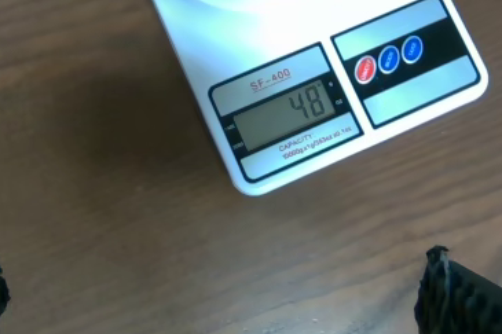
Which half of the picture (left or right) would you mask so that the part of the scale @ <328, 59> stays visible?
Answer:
Left.
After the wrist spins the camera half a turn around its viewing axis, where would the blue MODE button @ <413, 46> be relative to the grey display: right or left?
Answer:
Left.
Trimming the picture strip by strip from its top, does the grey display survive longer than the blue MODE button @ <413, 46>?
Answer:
Yes.
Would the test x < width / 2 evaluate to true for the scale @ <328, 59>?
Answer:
No.
